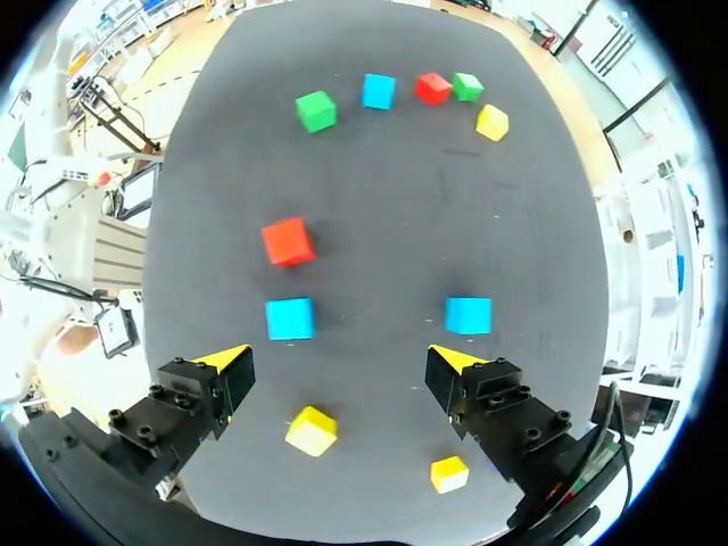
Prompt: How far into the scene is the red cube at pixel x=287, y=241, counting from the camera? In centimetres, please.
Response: 17.8 cm

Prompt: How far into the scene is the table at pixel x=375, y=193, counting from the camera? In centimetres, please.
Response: 21.6 cm

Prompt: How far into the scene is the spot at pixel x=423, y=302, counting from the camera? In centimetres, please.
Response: 20.4 cm

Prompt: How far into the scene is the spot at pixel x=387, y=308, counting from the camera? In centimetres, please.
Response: 20.2 cm

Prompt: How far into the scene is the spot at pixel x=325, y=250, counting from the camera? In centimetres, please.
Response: 20.8 cm

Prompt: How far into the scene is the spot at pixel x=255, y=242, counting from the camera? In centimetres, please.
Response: 20.8 cm

